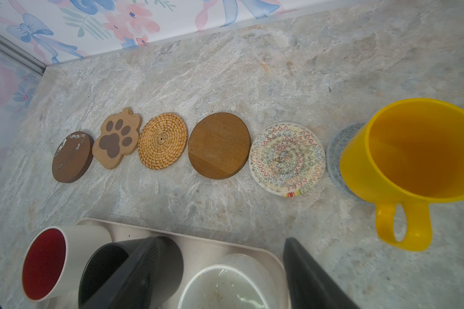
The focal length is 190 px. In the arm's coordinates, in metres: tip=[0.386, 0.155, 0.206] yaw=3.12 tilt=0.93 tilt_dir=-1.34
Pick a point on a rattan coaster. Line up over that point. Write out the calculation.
Rattan coaster: pixel (164, 134)
Spot straight below the gripper: (261, 236)
Error right in the image ~ -0.168 m
Error up in the image ~ 0.164 m
Image right, in the arm's axes = (cos(yaw), sin(yaw)) = (cos(3.12), sin(3.12)) = (-1.000, 0.022)
Image up, in the arm's axes = (-sin(yaw), cos(yaw)) = (-0.022, -1.000)
Move = error right * image right + error up * image up = -0.168 * (-1.000, 0.022) + 0.164 * (-0.022, -1.000) = (0.164, -0.168) m
Target = tip + move = (0.386, 0.155) + (0.164, -0.168) = (0.550, -0.013) m
Distance to move = sqrt(0.164**2 + (-0.168)**2) = 0.235 m
Lined up already (within 0.02 m)? 0.235 >= 0.02, so no
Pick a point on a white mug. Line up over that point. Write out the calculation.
White mug: pixel (60, 250)
Spot straight below the gripper: (261, 236)
Error right in the image ~ -0.303 m
Error up in the image ~ -0.020 m
Image right, in the arm's axes = (cos(yaw), sin(yaw)) = (cos(3.12), sin(3.12)) = (-1.000, 0.022)
Image up, in the arm's axes = (-sin(yaw), cos(yaw)) = (-0.022, -1.000)
Move = error right * image right + error up * image up = -0.303 * (-1.000, 0.022) + (-0.020) * (-0.022, -1.000) = (0.303, 0.013) m
Target = tip + move = (0.386, 0.155) + (0.303, 0.013) = (0.689, 0.168) m
Distance to move = sqrt(0.303**2 + 0.013**2) = 0.303 m
Lined up already (within 0.02 m)? 0.303 >= 0.02, so no
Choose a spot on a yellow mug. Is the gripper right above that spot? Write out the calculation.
Yellow mug: pixel (419, 156)
Spot straight below the gripper: (261, 236)
Error right in the image ~ 0.183 m
Error up in the image ~ 0.077 m
Image right, in the arm's axes = (cos(yaw), sin(yaw)) = (cos(3.12), sin(3.12)) = (-1.000, 0.022)
Image up, in the arm's axes = (-sin(yaw), cos(yaw)) = (-0.022, -1.000)
Move = error right * image right + error up * image up = 0.183 * (-1.000, 0.022) + 0.077 * (-0.022, -1.000) = (-0.185, -0.073) m
Target = tip + move = (0.386, 0.155) + (-0.185, -0.073) = (0.201, 0.082) m
Distance to move = sqrt((-0.185)**2 + (-0.073)**2) = 0.199 m
Lined up (within 0.02 m)? 0.199 >= 0.02, so no
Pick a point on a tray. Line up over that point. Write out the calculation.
Tray: pixel (203, 251)
Spot straight below the gripper: (261, 236)
Error right in the image ~ -0.084 m
Error up in the image ~ -0.019 m
Image right, in the arm's axes = (cos(yaw), sin(yaw)) = (cos(3.12), sin(3.12)) = (-1.000, 0.022)
Image up, in the arm's axes = (-sin(yaw), cos(yaw)) = (-0.022, -1.000)
Move = error right * image right + error up * image up = -0.084 * (-1.000, 0.022) + (-0.019) * (-0.022, -1.000) = (0.084, 0.017) m
Target = tip + move = (0.386, 0.155) + (0.084, 0.017) = (0.470, 0.172) m
Distance to move = sqrt(0.084**2 + 0.017**2) = 0.086 m
Lined up already (within 0.02 m)? 0.086 >= 0.02, so no
